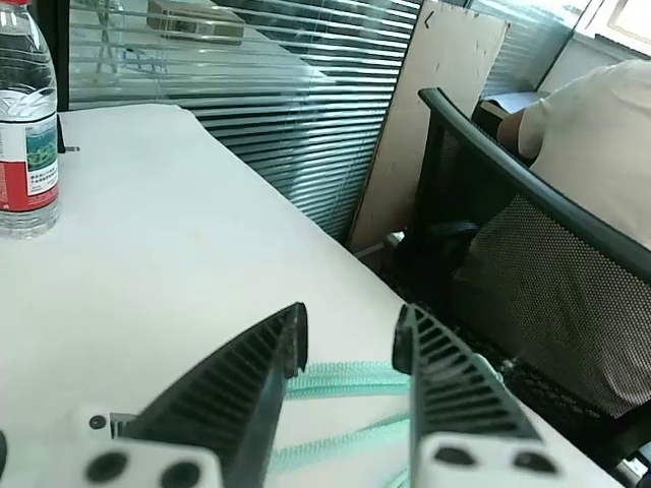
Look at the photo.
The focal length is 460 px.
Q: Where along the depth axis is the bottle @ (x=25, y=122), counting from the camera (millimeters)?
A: approximately 372 millimeters
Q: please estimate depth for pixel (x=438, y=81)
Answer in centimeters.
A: approximately 121.3 centimeters
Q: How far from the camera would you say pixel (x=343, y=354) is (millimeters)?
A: approximately 455 millimeters
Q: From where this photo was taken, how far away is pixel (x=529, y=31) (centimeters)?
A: approximately 144.4 centimeters
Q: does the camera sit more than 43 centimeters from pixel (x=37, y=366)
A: no
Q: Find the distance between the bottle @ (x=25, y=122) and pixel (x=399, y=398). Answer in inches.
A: approximately 15.8 inches
